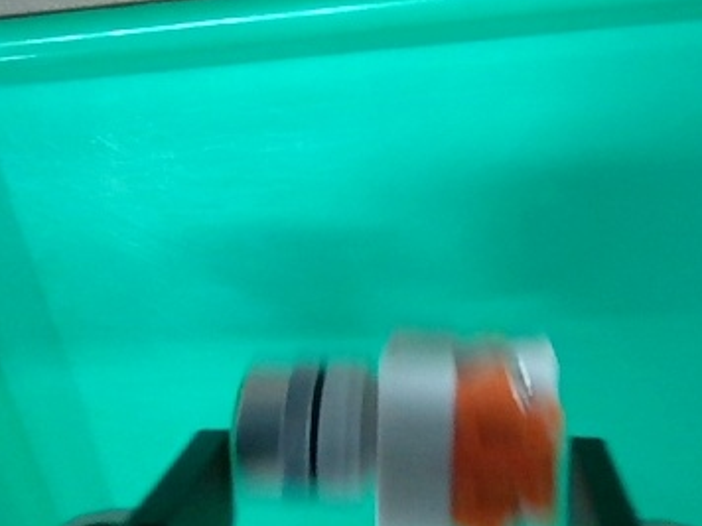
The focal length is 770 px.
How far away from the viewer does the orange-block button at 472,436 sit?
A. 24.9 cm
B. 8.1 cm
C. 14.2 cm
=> C
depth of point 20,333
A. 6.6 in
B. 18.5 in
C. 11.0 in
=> C
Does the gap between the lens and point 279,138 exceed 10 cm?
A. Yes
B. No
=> A
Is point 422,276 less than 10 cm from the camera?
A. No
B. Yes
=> A
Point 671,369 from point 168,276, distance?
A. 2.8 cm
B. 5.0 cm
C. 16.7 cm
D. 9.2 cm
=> C
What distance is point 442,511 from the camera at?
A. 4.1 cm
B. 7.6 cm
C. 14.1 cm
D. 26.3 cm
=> C
